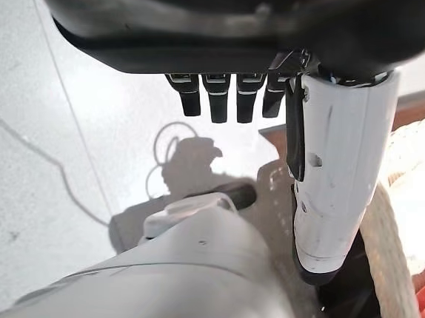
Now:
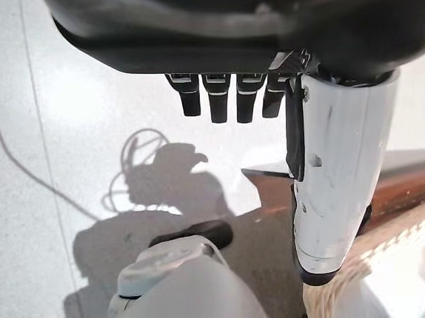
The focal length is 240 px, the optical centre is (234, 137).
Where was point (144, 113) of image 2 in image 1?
[159, 85]
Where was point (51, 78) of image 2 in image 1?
[71, 61]
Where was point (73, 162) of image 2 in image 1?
[102, 136]
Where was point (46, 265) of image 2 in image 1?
[93, 227]
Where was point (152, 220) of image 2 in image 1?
[180, 182]
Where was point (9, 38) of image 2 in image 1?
[29, 30]
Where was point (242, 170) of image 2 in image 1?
[259, 131]
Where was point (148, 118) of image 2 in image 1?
[163, 90]
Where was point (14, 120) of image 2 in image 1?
[46, 104]
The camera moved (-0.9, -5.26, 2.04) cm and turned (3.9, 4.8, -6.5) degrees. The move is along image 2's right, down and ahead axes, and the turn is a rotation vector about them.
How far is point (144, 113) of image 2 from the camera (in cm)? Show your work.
In image 1: (159, 85)
Lens distortion: small
Corrected for the turn = (159, 85) rotated by (-3.9, -4.8, 6.5) degrees = (143, 91)
Disparity in y = 91 − 113 = -22 px
Pixels from centre = 91 − 137 = -46 px
Depth = (focal length × move down − pixels from centre × move ahead) ÷ disparity = (240 × (-5.26) − (-46) × 2.04) ÷ (-22) = (-1262.4 − (-93.84)) ÷ (-22) = -1168.56 ÷ (-22) = 53.1 cm
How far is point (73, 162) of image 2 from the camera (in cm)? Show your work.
In image 1: (102, 136)
Lens distortion: small
Corrected for the turn = (102, 136) rotated by (-3.9, -4.8, 6.5) degrees = (75, 136)
Disparity in y = 136 − 162 = -26 px
Pixels from centre = 136 − 137 = -1 px
Depth = (focal length × move down − pixels from centre × move ahead) ÷ disparity = (240 × (-5.26) − (-1) × 2.04) ÷ (-26) = (-1262.4 − (-2.04)) ÷ (-26) = -1260.36 ÷ (-26) = 48.5 cm
